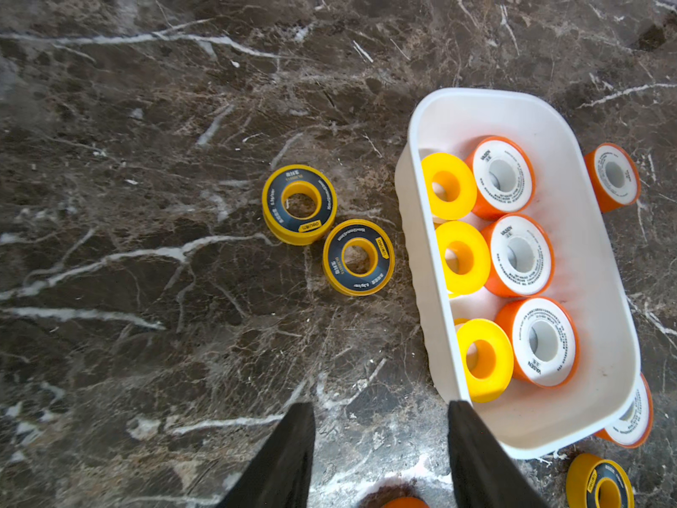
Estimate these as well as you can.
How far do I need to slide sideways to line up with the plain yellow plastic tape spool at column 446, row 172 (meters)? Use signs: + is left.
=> -0.058
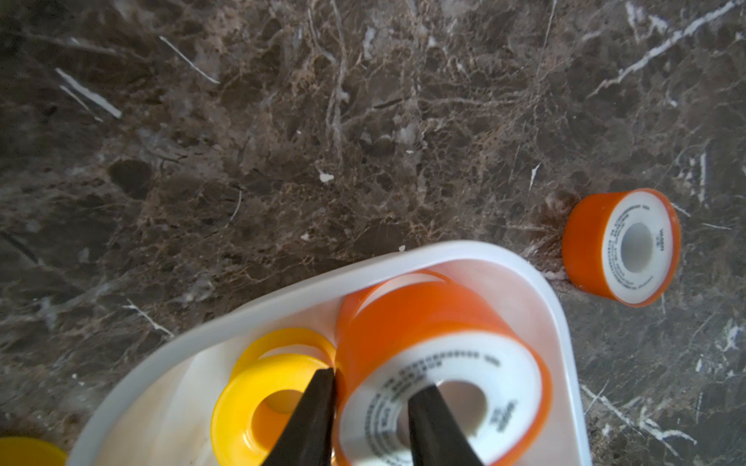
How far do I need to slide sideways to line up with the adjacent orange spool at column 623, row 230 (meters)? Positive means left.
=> -0.160
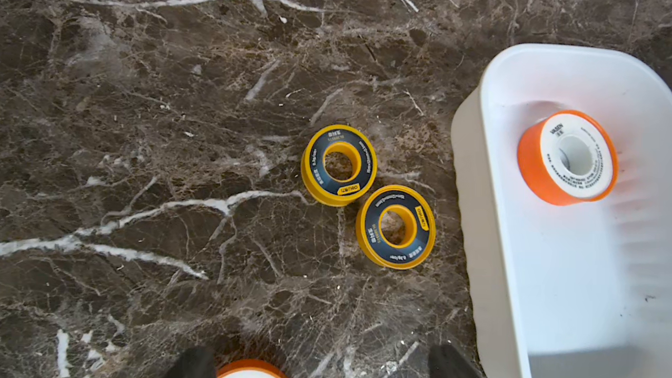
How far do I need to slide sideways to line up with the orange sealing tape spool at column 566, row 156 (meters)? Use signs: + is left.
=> -0.202
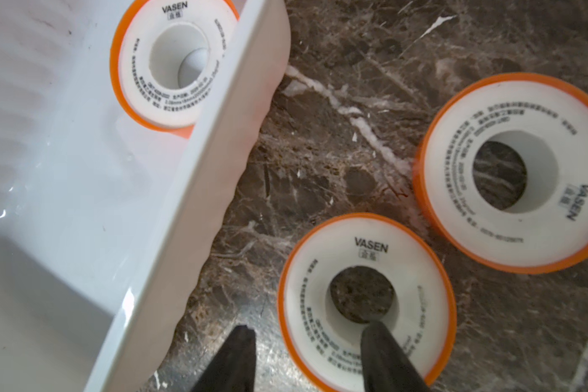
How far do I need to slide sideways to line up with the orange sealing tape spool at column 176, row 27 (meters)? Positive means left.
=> +0.068
